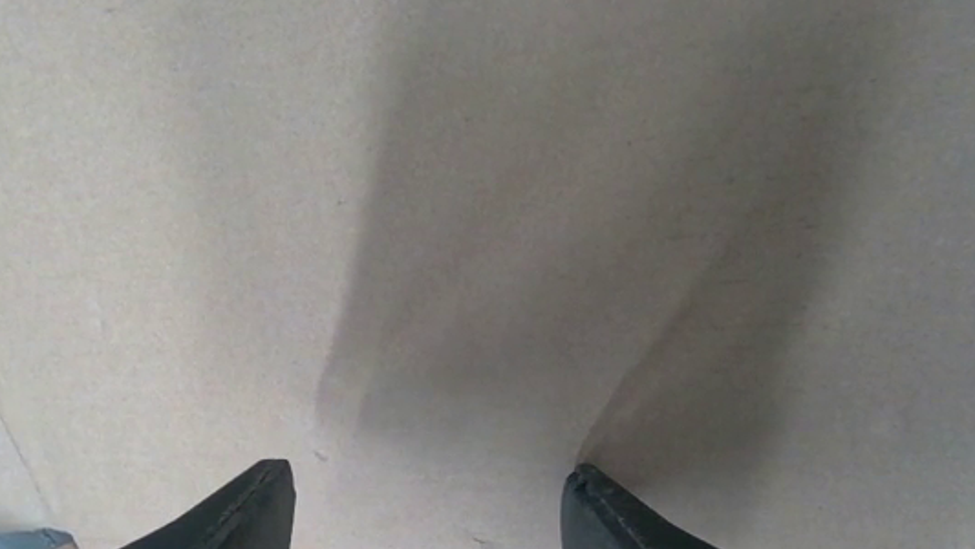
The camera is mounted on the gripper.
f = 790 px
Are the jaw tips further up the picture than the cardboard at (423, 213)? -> No.
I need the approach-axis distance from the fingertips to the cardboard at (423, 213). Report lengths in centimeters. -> Approx. 2.6 cm.
